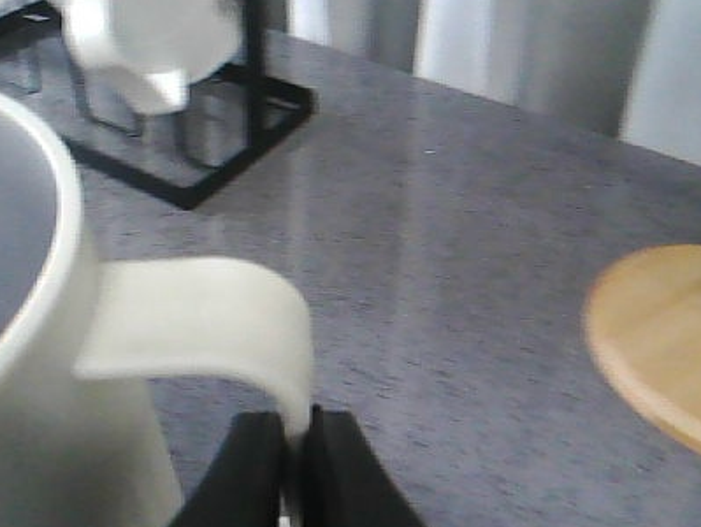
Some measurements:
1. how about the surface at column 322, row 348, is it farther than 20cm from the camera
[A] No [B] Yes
[B] Yes
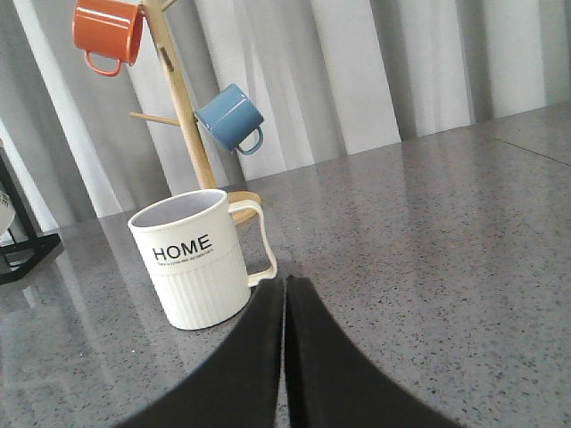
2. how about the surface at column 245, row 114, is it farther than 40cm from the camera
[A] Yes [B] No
[A] Yes
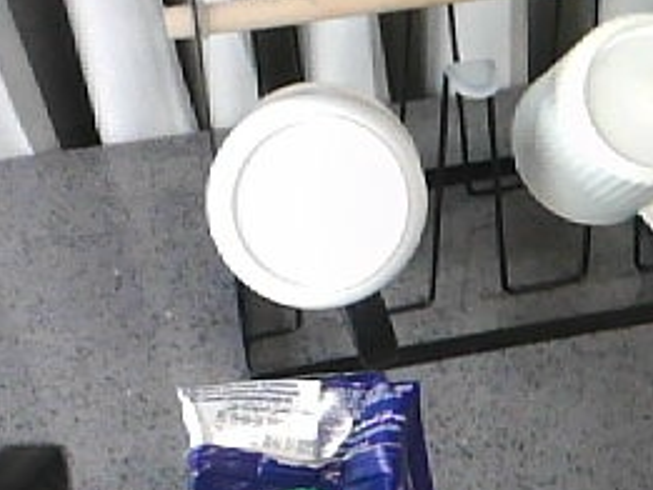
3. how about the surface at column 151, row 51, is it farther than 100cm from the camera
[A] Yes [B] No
[B] No
